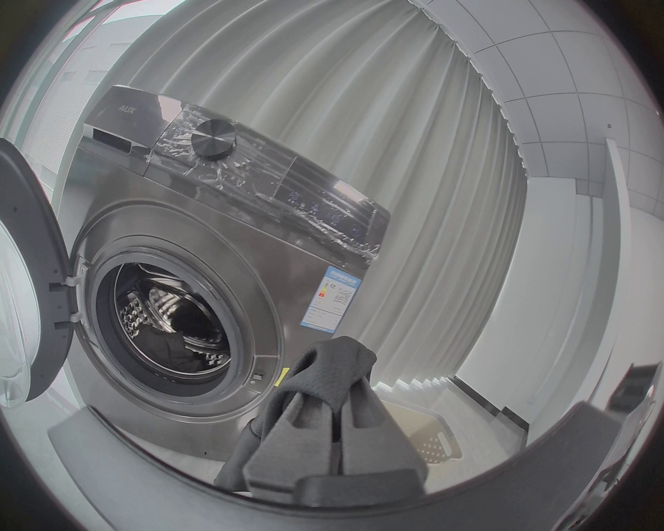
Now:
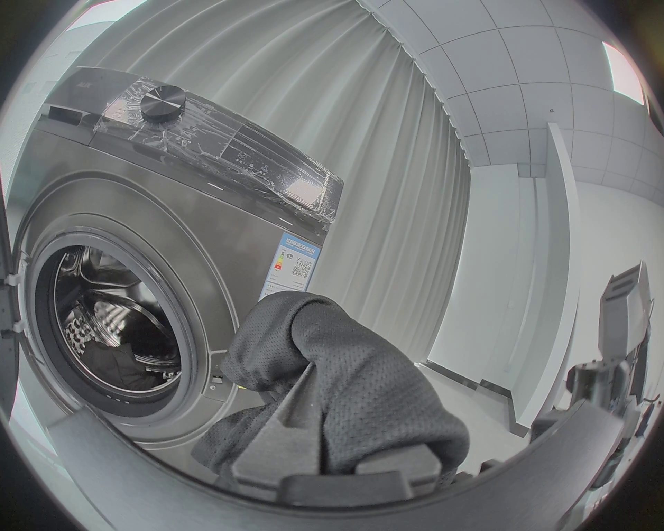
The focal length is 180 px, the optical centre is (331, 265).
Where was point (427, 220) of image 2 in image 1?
[477, 232]
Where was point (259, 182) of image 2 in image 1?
[309, 222]
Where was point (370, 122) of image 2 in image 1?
[424, 128]
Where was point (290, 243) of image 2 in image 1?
[334, 275]
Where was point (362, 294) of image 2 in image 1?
[400, 304]
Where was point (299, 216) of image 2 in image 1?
[344, 252]
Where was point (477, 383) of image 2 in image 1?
[499, 409]
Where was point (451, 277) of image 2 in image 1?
[495, 294]
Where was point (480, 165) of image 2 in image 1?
[538, 175]
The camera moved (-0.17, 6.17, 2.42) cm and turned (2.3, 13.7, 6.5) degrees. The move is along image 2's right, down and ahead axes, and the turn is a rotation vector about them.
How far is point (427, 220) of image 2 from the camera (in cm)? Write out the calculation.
Match in image 1: (477, 232)
Lens distortion: too large to triangulate
Depth by eye ≈ 129.5 cm
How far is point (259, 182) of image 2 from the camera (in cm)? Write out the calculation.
Match in image 1: (309, 222)
Lens distortion: too large to triangulate
Depth by eye ≈ 20.4 cm
